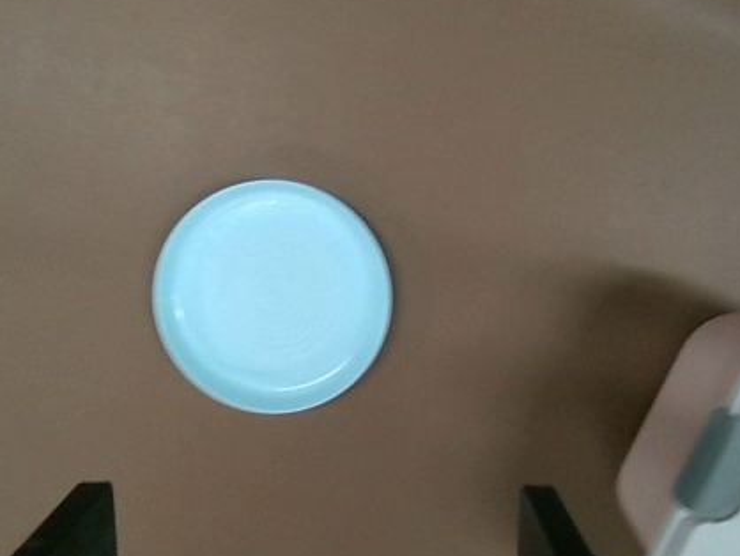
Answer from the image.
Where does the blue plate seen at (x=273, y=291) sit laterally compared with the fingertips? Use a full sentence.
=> For the fingers to line up with the blue plate seen at (x=273, y=291), the hand should shift 6.0 centimetres to the left.
